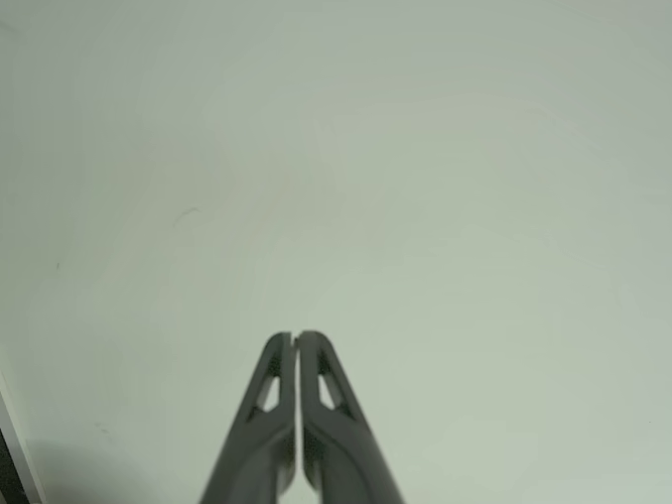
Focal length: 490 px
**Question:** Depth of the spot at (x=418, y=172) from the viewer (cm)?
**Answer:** That's 59.7 cm.

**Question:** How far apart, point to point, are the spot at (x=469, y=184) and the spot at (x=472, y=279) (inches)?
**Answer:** Approximately 5.1 in.

